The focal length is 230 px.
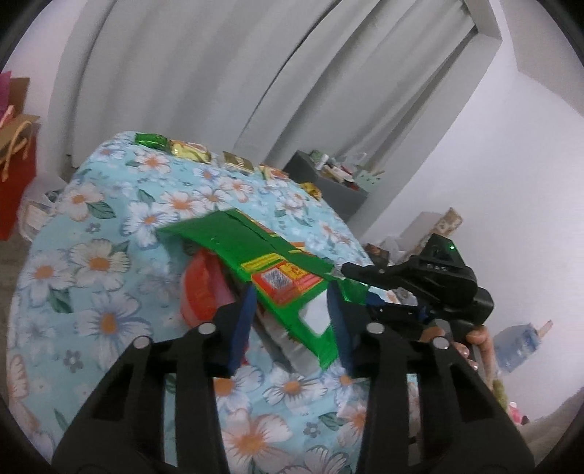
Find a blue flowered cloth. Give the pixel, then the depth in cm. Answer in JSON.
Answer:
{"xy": [110, 225], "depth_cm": 18.1}

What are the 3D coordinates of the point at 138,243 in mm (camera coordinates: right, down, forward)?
(-160, 12, 193)

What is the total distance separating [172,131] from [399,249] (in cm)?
199.0

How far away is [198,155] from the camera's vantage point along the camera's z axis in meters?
0.394

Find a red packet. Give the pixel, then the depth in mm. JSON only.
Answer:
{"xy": [198, 292], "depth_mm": 149}

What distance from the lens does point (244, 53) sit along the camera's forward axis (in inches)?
29.37

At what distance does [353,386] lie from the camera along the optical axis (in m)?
0.202

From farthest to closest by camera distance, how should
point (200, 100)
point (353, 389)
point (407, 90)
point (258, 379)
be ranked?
point (407, 90)
point (200, 100)
point (353, 389)
point (258, 379)

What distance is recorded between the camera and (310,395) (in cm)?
17.2

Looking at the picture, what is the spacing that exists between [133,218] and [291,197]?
325 mm

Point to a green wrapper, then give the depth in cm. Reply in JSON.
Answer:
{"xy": [256, 262], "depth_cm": 15.3}

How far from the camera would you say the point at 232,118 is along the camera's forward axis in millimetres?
973

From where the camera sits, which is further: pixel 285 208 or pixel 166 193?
pixel 285 208

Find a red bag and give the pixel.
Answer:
[14,175]

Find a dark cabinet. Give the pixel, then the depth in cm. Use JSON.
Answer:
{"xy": [329, 182], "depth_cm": 128.2}

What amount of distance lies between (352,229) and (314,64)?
4.121 ft

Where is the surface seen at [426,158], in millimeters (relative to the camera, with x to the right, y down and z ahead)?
(965, -535, 1355)

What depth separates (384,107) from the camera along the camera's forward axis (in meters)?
1.359

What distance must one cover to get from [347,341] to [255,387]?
0.130 meters

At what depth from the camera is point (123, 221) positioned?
0.640 ft

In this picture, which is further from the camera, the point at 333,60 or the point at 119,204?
the point at 333,60

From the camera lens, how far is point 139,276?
0.169 metres
